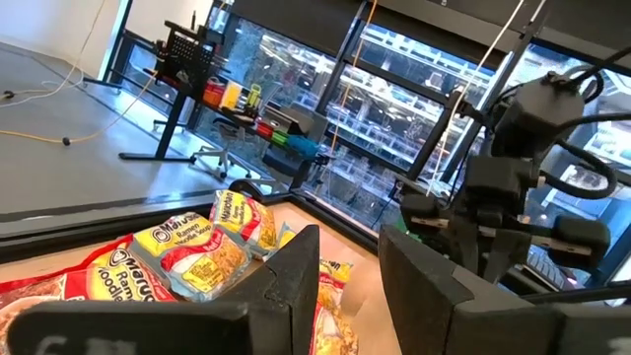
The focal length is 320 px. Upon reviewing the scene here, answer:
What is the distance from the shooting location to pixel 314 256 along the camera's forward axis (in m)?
0.082

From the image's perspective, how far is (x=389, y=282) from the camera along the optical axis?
92 mm

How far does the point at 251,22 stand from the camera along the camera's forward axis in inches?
141.20

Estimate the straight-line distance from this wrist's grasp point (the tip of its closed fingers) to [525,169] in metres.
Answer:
0.259

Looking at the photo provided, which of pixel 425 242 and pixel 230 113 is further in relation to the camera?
pixel 230 113

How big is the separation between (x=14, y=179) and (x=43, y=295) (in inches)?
83.23

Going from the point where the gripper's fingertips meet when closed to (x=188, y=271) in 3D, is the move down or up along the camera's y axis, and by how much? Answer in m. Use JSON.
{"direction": "down", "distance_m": 0.078}

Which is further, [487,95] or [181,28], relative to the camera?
[487,95]

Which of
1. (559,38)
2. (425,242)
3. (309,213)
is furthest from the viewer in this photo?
(559,38)

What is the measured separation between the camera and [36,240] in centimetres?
31.0

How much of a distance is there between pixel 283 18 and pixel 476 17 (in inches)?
75.38

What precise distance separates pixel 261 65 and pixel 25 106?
7.140ft

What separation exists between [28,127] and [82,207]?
1.110m

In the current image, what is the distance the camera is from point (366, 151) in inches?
132.60

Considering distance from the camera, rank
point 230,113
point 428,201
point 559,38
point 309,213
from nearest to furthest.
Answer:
point 428,201 → point 309,213 → point 230,113 → point 559,38

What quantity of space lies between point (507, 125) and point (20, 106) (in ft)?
11.590

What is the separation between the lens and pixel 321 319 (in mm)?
327

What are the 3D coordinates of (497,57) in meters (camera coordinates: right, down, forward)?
(1.633, -1.123, 2.890)

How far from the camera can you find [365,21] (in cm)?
317.5

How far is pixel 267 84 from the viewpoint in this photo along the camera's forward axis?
3642 mm

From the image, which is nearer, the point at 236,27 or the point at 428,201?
the point at 428,201

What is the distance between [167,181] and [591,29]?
363.5 cm

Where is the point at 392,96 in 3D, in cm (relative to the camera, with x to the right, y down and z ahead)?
(75.0, -85.3, 322.1)

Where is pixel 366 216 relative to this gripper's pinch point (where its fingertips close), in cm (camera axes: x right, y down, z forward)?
(50.0, 36.5, 331.6)

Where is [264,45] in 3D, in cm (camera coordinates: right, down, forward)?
(-60.9, -152.3, 359.7)

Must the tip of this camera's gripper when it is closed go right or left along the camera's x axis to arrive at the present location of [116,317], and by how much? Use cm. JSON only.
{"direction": "left", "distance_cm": 3.3}

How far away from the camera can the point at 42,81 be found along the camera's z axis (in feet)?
10.825
